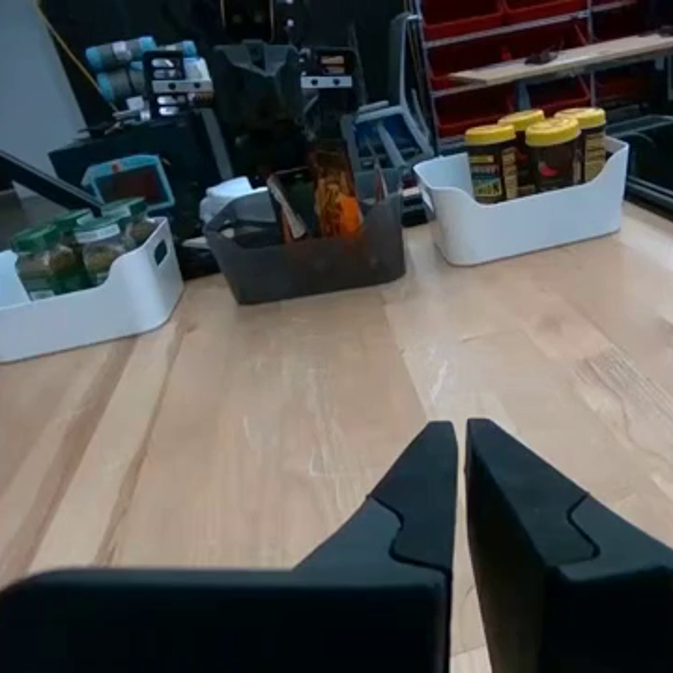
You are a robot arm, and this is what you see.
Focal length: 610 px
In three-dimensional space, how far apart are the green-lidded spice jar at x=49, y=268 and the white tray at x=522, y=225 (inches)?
about 17.9 in
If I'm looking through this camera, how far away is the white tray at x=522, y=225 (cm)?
about 57.7 cm
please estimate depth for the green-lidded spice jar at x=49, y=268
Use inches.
about 22.9 in
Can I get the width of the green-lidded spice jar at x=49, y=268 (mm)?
about 56 mm
